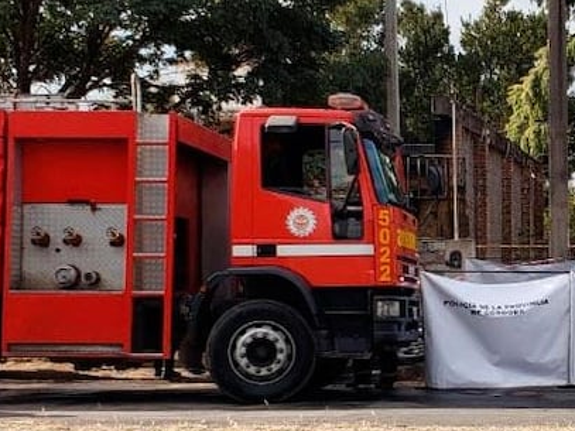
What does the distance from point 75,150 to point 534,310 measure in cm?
512

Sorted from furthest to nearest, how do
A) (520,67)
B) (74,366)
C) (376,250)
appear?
(520,67), (74,366), (376,250)

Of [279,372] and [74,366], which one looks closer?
[279,372]

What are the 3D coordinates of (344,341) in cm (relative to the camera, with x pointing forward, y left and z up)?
(1036, -55, -122)

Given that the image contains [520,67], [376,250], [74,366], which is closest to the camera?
[376,250]

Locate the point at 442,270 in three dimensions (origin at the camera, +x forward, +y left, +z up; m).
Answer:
(13.40, -1.96, -0.69)

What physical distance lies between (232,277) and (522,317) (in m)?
3.28

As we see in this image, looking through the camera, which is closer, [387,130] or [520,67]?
[387,130]

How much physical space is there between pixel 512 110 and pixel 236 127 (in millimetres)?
32001

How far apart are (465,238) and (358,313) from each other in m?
6.96

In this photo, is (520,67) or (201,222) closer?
(201,222)

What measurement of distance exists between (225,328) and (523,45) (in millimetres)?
36858

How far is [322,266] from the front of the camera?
10.3 metres

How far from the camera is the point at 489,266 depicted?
14.2m

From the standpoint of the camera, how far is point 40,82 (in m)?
23.5

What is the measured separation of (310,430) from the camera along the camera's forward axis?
782cm

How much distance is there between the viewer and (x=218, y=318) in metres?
10.6

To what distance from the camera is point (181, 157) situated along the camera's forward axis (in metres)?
11.0

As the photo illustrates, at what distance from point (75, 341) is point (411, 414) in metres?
3.36

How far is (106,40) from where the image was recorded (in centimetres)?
2262

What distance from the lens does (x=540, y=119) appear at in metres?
35.8

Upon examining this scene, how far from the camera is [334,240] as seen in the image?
1025 centimetres

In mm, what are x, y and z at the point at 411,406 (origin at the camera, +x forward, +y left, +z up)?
(10238, -1196, -1837)
